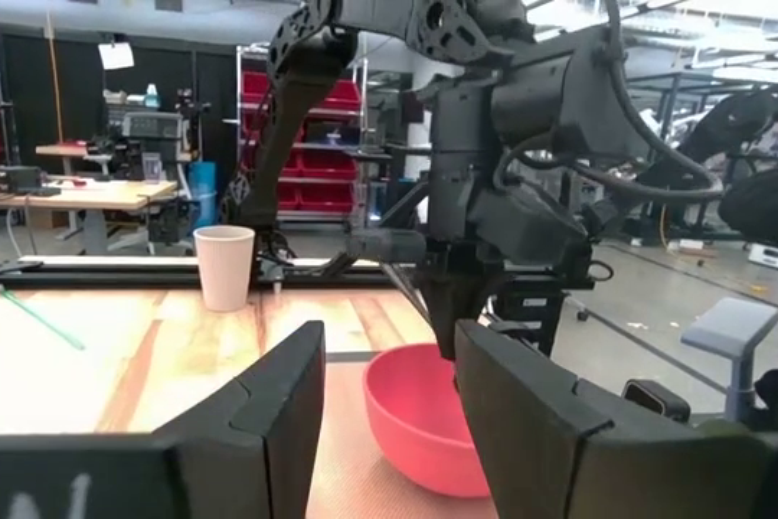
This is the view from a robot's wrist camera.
Which would a vertical shutter slit moving right-to-left across the frame expose first, the white cup at (x=225, y=267) or the green straw at (x=38, y=317)?
the white cup
Suppose the image is cut in two down the middle and only the left piece is saved. Is the white cup at (x=225, y=267) in the saved piece?
yes
